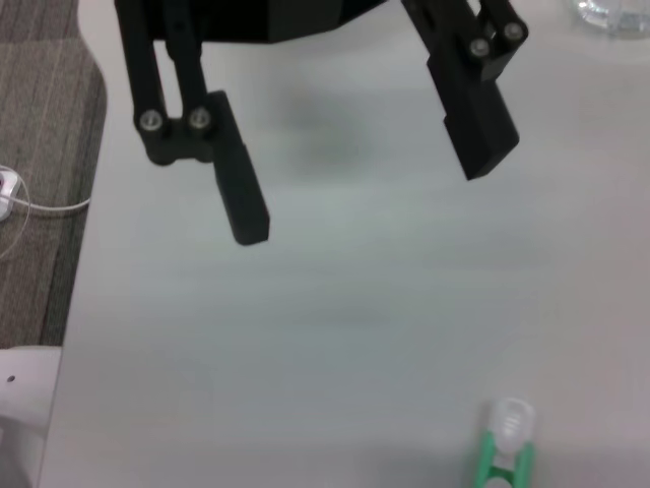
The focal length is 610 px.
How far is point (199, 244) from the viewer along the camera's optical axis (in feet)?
0.774

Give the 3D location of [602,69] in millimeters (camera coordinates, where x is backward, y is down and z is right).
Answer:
(-245, -69, 107)

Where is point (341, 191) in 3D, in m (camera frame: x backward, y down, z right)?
(-0.238, -0.021, 0.004)

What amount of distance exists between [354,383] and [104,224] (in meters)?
0.119

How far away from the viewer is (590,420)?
0.637 ft

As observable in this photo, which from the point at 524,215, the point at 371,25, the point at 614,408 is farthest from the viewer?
the point at 371,25

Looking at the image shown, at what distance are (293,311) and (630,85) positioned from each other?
0.514 feet

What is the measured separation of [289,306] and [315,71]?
0.105 metres

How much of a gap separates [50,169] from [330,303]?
1.068m

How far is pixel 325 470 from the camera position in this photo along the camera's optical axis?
0.198 meters

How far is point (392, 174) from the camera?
23.8 centimetres

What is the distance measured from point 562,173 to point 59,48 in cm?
126.2

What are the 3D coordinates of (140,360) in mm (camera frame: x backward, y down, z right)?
(-220, 41, -68)

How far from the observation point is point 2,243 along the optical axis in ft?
3.611

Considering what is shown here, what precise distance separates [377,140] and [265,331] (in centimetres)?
8.8

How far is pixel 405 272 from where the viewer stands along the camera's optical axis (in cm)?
22.1

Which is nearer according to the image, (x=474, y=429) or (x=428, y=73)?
(x=474, y=429)

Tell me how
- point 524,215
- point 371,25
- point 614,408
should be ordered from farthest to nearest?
point 371,25 → point 524,215 → point 614,408

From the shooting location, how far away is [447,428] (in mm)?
198

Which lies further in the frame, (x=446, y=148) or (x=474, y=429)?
(x=446, y=148)

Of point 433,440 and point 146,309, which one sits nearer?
point 433,440

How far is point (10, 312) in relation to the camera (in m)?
1.051

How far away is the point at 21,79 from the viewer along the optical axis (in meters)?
1.235
